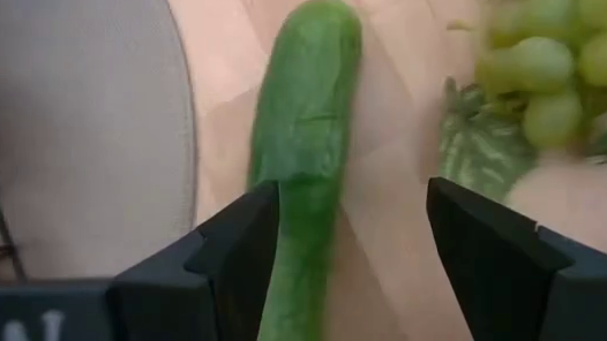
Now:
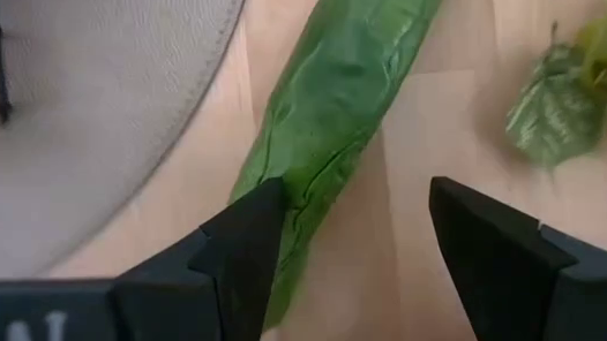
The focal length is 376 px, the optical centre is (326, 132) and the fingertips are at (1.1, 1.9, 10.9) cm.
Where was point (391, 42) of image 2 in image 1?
[319, 146]
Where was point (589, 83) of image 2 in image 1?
[503, 112]
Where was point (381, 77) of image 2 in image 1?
[321, 178]
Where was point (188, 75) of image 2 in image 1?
[169, 222]
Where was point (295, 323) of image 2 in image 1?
out of view
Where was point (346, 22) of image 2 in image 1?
[277, 144]
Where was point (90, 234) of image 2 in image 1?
out of view
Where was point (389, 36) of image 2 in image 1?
[315, 142]
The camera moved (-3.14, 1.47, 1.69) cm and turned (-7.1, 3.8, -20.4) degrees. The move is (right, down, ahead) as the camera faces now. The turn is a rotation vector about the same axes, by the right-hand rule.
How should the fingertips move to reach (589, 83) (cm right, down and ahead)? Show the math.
In image 1: (503, 112)
Lens distortion: small
Corrected for the turn = (503, 112) rotated by (7.1, -3.8, 20.4) degrees = (479, 125)
Disparity in x = 479 - 589 = -110 px
Pixels from centre = 479 - 326 = 153 px
Depth = (focal length * move right - pixels from centre * move ahead) / disparity = (376 * (-3.14) - 153 * 1.69) / (-110) = (-1180.64 - 258.57) / (-110) = -1439.21 / (-110) = 13.1 cm
Right of the camera = (x - centre x) * depth / focal length = (589 - 326) * 13.1 / 376 = 9.2 cm
Down from the camera = (y - centre y) * depth / focal length = (83 - 132) * 13.1 / 376 = -1.7 cm
Offset = (right, down, depth) - fingertips = (9.2, -1.7, 13.1) - (1.1, 1.9, 10.9) = (8.1, -3.6, 2.2) cm
Would closing now pinch that exact spot? no
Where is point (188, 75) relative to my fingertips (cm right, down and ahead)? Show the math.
In image 1: (169, 222)
Lens distortion: small
Corrected for the turn = (169, 222) rotated by (7.1, -3.8, 20.4) degrees = (127, 112)
Disparity in x = 127 - 188 = -61 px
Pixels from centre = 127 - 326 = -199 px
Depth = (focal length * move right - pixels from centre * move ahead) / disparity = (376 * (-3.14) - (-199) * 1.69) / (-61) = (-1180.64 - (-336.31)) / (-61) = -844.33 / (-61) = 13.8 cm
Right of the camera = (x - centre x) * depth / focal length = (188 - 326) * 13.8 / 376 = -5.1 cm
Down from the camera = (y - centre y) * depth / focal length = (75 - 132) * 13.8 / 376 = -2.1 cm
Offset = (right, down, depth) - fingertips = (-5.1, -2.1, 13.8) - (1.1, 1.9, 10.9) = (-6.2, -4.0, 2.9) cm
Would closing now pinch that exact spot? no
